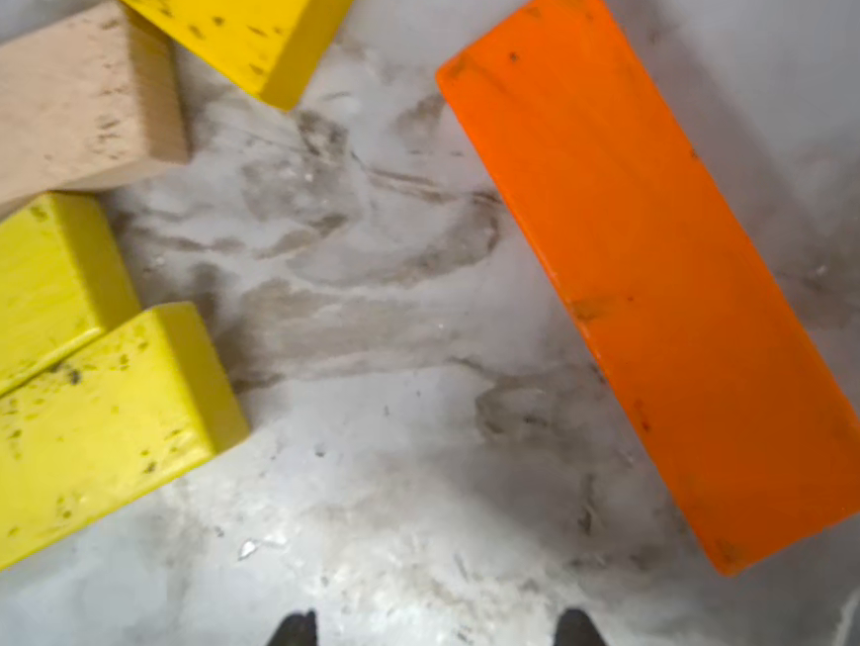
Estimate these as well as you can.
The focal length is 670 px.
**I'd like to know the width of the orange block. (Unit: meters) A rough figure will do.**
0.03 metres wide.

**Quick one: depth of the lemon-yellow plank at (130, 410)? (Unit: meters) A rough figure will do.**
Depth: 0.13 metres.

